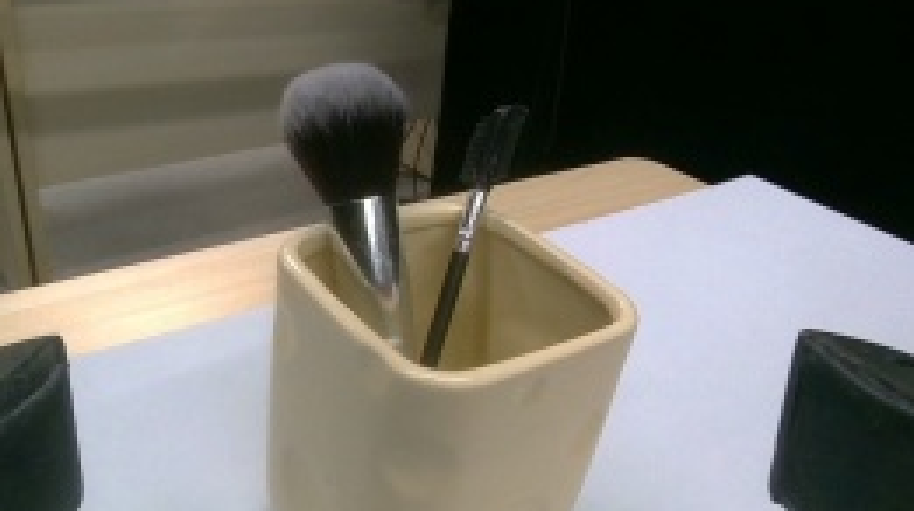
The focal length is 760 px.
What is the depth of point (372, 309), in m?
0.226
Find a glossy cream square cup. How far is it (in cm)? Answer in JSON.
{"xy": [428, 463], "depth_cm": 18.2}
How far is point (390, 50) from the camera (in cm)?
176.6
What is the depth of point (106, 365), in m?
0.333
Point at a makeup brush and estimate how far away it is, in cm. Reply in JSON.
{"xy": [341, 96], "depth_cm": 19.7}
